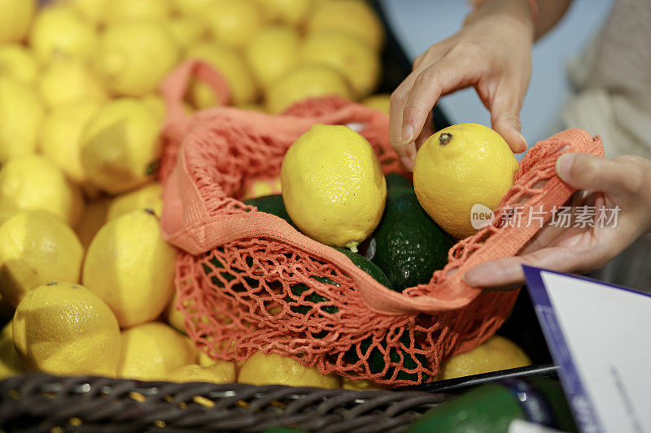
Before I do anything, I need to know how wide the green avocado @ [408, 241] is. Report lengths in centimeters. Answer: approx. 6.6 cm
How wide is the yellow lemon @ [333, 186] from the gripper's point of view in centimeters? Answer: approx. 6.6 cm
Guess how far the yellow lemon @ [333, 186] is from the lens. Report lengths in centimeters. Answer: approx. 38.8 cm
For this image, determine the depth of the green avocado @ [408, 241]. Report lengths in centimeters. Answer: approx. 40.4 cm
